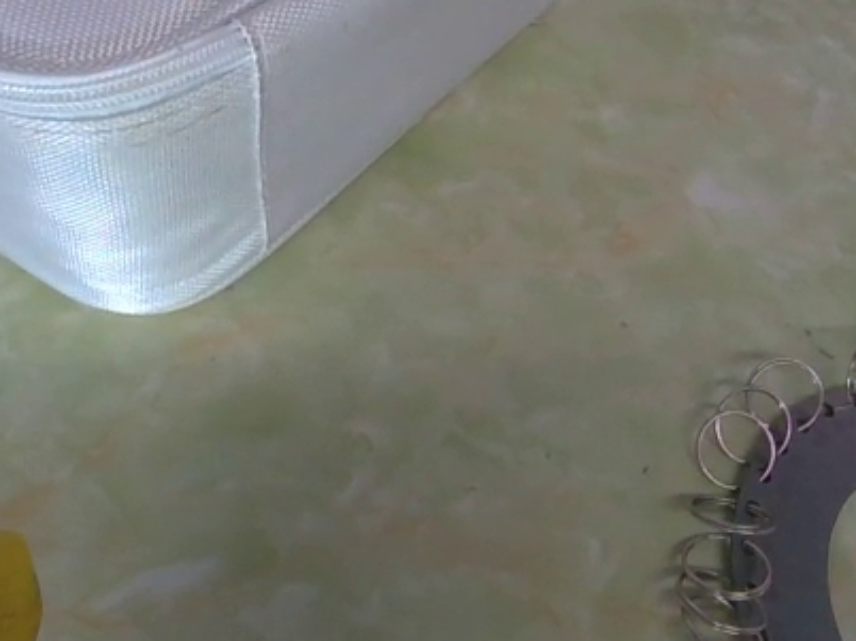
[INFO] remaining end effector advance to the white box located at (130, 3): 12 centimeters
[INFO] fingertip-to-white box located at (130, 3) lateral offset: Left 7 centimeters
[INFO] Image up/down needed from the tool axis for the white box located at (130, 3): Up
